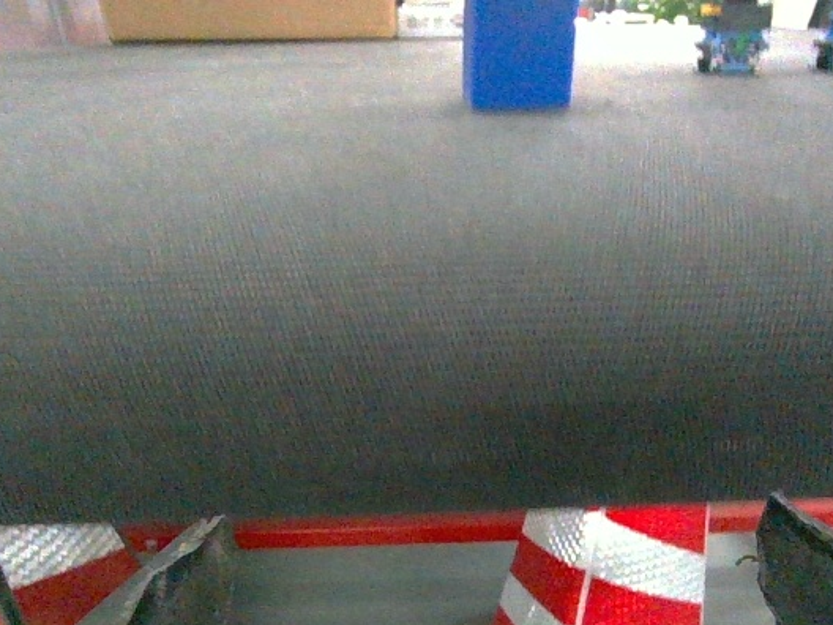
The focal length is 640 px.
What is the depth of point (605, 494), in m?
0.156
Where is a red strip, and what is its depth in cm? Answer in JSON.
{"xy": [630, 616], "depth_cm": 61.0}
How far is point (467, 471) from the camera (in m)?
0.149
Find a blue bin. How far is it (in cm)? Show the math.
Position in the image: (518, 40)
Edge pixels: (464, 55), (573, 55)
Apparent size = 573 − 464 = 109 px
Physical size ≈ 4.5 cm
Distance from the camera = focal length × physical size ÷ apparent size = 640 × 4.5 ÷ 109 = 26.4 cm
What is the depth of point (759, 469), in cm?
15.1
